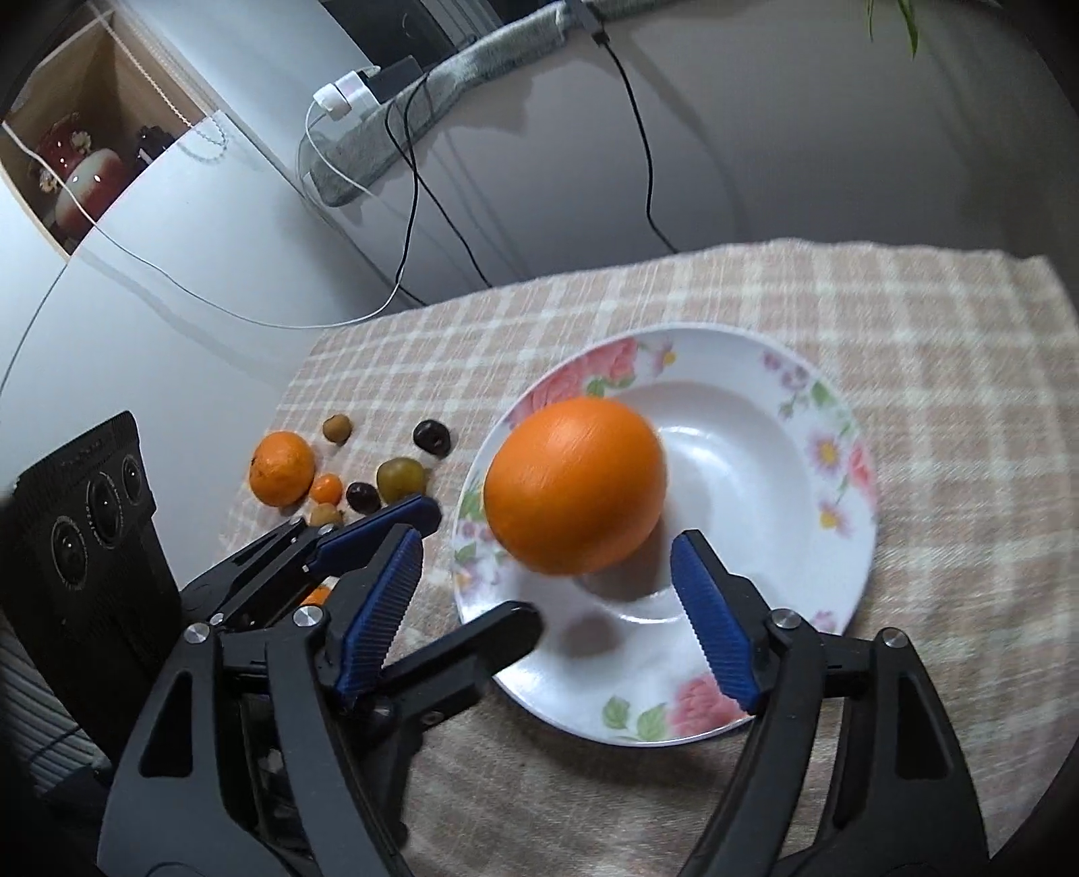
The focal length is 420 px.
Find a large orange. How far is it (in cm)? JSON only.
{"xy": [574, 483], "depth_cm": 12.9}
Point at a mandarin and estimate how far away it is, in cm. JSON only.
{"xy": [282, 469], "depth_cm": 31.1}
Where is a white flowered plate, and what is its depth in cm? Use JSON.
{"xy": [837, 473], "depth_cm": 12.3}
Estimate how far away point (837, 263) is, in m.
0.193
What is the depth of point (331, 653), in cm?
6.2
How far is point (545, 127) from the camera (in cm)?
33.2
